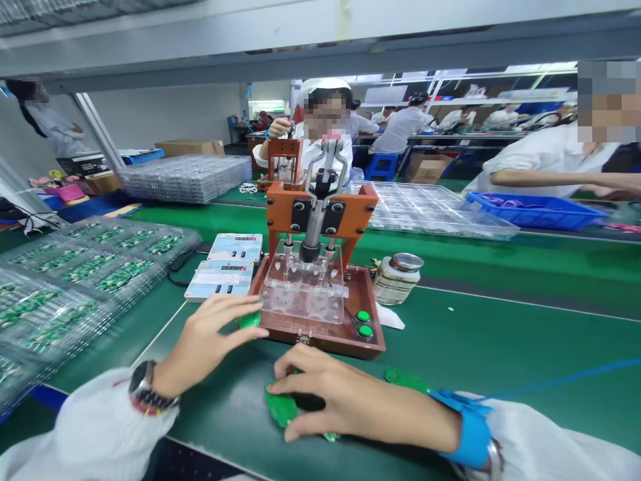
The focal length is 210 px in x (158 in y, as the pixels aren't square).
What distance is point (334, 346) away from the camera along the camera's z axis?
1.055 feet

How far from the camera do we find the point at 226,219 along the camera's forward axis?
778 millimetres

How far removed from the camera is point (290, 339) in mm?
288

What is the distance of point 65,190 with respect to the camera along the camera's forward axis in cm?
58.7

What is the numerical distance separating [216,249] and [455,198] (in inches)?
37.92

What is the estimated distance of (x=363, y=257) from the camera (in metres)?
0.558

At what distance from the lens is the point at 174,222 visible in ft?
2.660

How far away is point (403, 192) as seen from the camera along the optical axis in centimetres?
101.2

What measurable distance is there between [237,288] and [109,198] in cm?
91.7

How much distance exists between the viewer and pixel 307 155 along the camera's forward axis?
1.092 meters

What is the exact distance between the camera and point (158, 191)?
70.5 centimetres

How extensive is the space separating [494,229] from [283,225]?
2.141 ft

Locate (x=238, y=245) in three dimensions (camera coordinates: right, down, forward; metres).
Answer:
(-0.194, 0.015, 0.470)

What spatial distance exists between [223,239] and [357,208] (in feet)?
1.189

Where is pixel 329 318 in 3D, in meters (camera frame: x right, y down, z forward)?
(0.010, 0.138, 0.295)

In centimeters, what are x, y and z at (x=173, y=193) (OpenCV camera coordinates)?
(-57.3, -24.7, 70.3)

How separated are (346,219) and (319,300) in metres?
0.162

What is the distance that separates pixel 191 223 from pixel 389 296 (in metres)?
0.816
